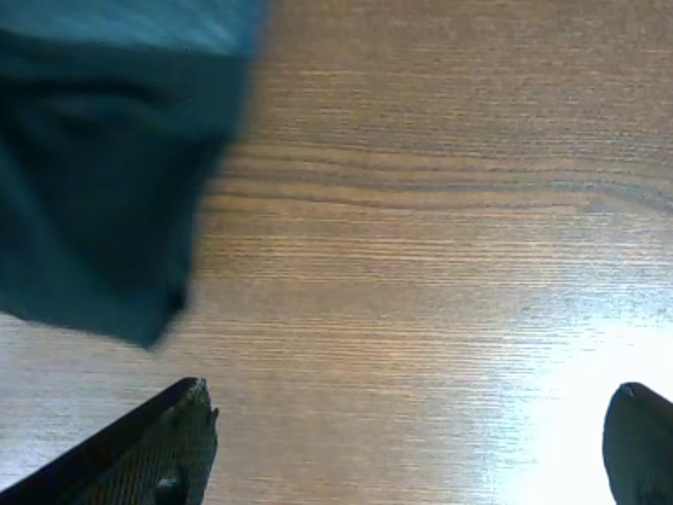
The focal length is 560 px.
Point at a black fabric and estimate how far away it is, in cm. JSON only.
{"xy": [45, 137], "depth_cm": 29.2}
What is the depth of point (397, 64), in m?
0.287
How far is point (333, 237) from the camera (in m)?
0.300
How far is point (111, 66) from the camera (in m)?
0.285
